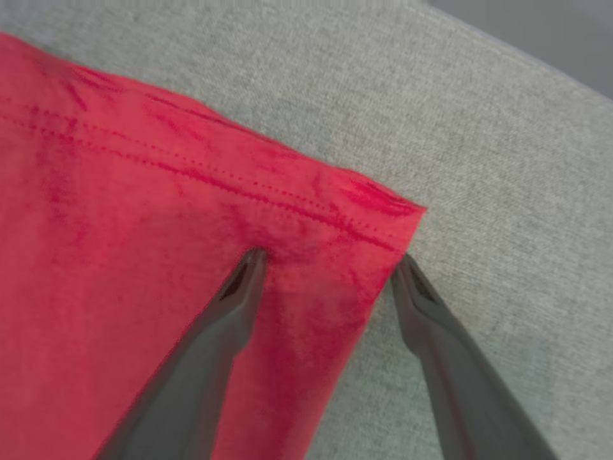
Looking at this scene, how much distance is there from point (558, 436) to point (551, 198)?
78 mm

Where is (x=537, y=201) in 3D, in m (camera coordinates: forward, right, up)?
(0.101, 0.077, 0.009)

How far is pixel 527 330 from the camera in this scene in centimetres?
9.8

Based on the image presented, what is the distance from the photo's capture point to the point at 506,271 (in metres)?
0.10

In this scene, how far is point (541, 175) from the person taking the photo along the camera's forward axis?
0.10 meters

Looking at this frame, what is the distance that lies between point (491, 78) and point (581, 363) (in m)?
0.10

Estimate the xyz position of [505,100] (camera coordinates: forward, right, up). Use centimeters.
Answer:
(10.3, 6.8, 4.4)

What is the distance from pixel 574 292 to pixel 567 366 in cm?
2.4

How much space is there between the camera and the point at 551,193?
3.98 inches

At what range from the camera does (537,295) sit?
99mm

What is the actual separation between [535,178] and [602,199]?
0.03 m

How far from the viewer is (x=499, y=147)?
0.335ft

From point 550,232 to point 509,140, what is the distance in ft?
0.11

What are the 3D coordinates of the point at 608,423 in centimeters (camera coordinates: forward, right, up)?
(9.5, 10.0, -6.4)

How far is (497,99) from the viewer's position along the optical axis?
0.10 meters

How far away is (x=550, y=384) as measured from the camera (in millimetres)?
97

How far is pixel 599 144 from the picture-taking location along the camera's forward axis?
104mm
